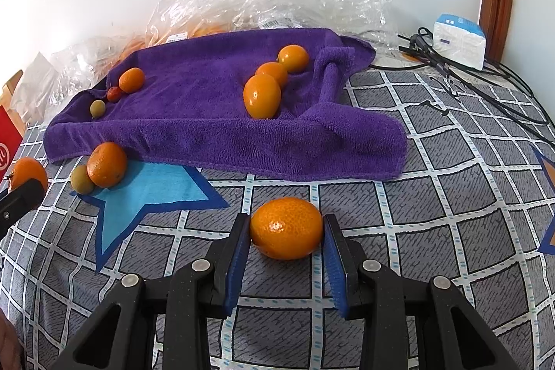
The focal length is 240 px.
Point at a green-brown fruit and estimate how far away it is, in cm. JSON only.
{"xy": [97, 108], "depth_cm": 23.5}
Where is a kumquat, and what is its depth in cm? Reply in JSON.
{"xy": [286, 228], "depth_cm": 10.1}
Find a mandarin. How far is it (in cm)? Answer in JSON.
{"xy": [131, 79], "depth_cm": 26.3}
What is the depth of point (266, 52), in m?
0.291
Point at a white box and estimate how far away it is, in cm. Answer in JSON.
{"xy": [461, 41], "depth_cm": 25.1}
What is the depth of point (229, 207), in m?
0.147
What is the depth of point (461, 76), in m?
0.244
